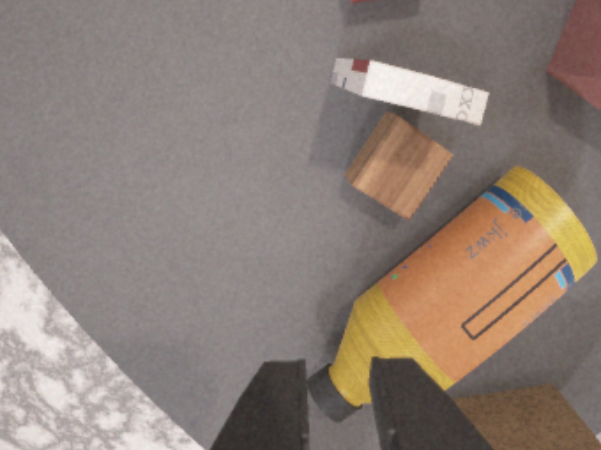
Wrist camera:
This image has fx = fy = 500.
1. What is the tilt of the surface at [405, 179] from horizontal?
0°.
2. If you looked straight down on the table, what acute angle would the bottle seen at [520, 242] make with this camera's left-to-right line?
41°.
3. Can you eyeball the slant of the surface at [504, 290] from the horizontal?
18°.
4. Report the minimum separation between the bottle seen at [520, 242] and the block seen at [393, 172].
1.5 cm.
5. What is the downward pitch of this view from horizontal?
70°.
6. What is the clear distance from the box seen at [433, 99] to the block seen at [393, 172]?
0.7 cm.
